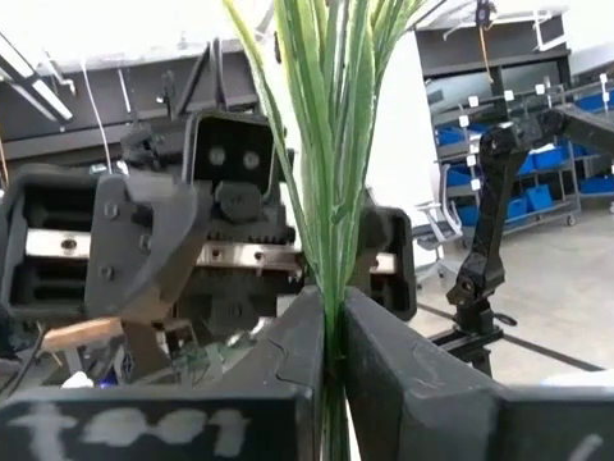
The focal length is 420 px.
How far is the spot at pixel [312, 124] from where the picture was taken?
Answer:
approx. 0.10 m
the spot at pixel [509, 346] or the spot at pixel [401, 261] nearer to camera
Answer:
the spot at pixel [401, 261]
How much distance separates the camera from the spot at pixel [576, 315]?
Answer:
approx. 2.80 m
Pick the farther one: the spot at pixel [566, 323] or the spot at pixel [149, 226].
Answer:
the spot at pixel [566, 323]
